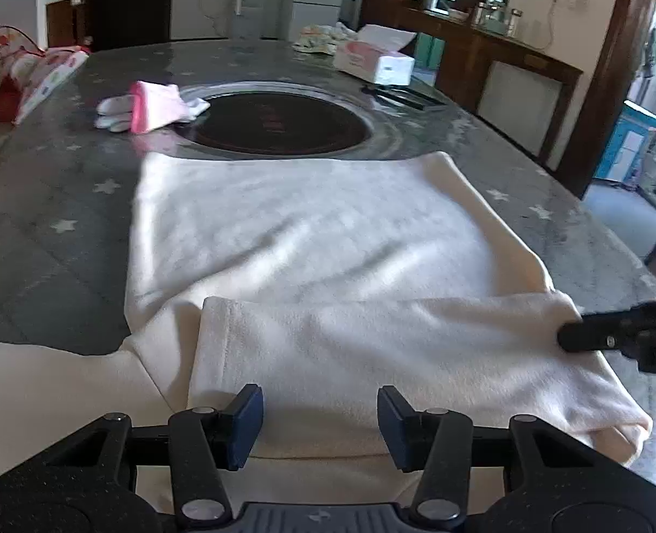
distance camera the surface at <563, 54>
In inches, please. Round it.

The depth is 70 in.

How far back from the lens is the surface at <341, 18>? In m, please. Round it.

Looks like 3.72 m.

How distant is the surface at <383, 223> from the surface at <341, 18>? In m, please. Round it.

roughly 4.32 m

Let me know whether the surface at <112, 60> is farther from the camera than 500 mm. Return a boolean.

True

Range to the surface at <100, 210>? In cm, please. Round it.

Roughly 27 cm.

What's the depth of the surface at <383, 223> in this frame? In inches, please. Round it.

It's roughly 12 in from the lens.

